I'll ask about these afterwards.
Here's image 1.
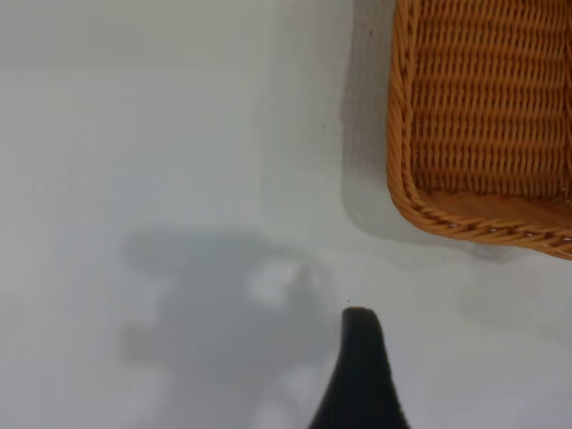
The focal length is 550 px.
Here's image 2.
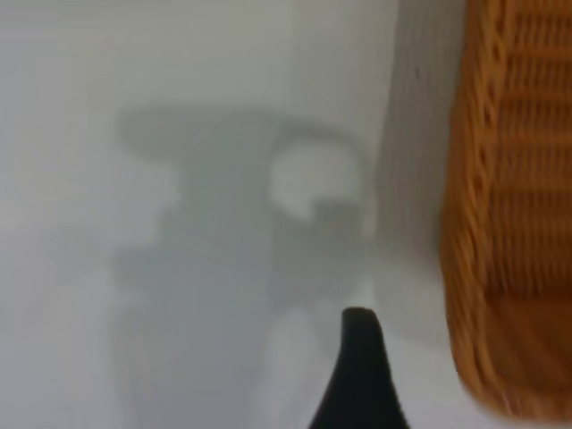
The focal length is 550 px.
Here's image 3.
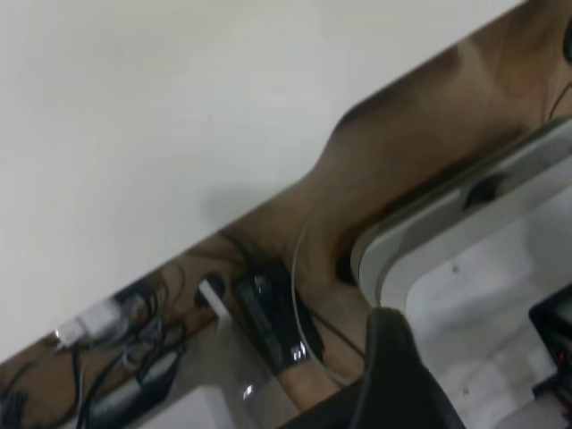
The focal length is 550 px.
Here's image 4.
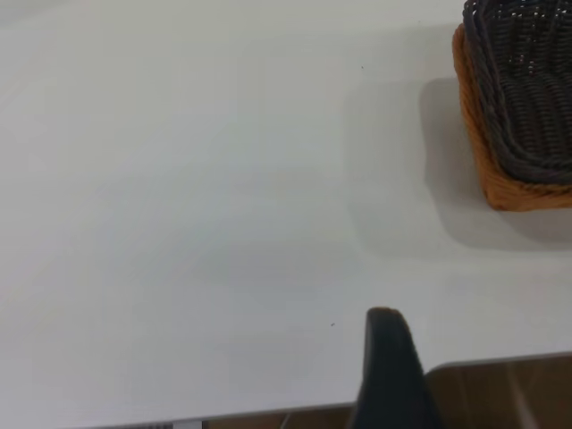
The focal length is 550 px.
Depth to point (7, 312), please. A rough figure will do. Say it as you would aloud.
Four hundred eighty-one millimetres
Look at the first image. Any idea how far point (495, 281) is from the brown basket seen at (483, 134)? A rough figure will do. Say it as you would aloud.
One hundred twelve millimetres
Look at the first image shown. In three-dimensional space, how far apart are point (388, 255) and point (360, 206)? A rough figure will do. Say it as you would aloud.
Forty-two millimetres
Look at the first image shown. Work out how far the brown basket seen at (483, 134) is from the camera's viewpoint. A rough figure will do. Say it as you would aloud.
Four hundred twelve millimetres
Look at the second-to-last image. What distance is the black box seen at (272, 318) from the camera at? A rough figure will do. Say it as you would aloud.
One thousand three hundred twenty-seven millimetres
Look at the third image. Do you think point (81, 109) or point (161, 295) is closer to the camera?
Point (81, 109)
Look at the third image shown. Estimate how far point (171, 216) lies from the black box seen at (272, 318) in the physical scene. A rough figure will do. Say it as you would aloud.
Nine hundred fifty-six millimetres
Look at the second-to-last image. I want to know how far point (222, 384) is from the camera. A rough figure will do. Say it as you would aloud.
One thousand sixty millimetres
